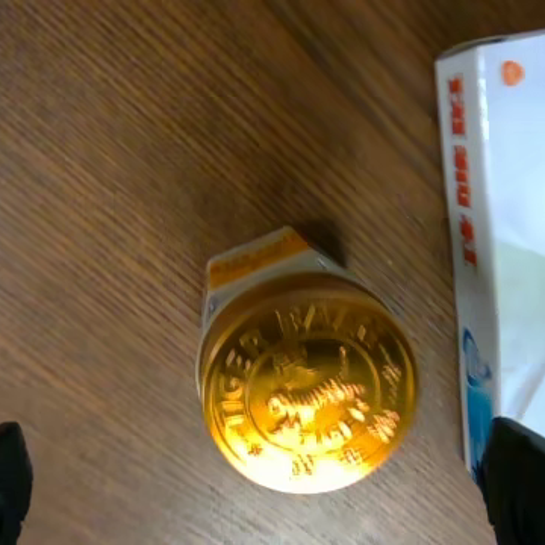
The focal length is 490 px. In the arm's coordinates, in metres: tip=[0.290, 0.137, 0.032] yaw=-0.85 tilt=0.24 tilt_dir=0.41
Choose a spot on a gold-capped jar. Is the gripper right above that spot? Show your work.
Gold-capped jar: pixel (308, 380)
Spot straight below the gripper: (254, 447)
Gap right in the picture ≈ 0.008 m
Gap up in the picture ≈ 0.018 m
Picture right, in the arm's axes = (cos(yaw), sin(yaw)) = (cos(-0.85), sin(-0.85)) = (0.660, -0.751)
Picture up, in the arm's axes = (-sin(yaw), cos(yaw)) = (0.751, 0.660)
Move = gap right * picture right + gap up * picture up = 0.008 * (0.660, -0.751) + 0.018 * (0.751, 0.660) = (0.019, 0.006) m
Target = tip + move = (0.290, 0.137) + (0.019, 0.006) = (0.309, 0.143) m
Length of the move = sqrt(0.019^2 + 0.006^2) = 0.01992 m
Lined up (within 0.02 m)? 0.01992 < 0.02, so yes
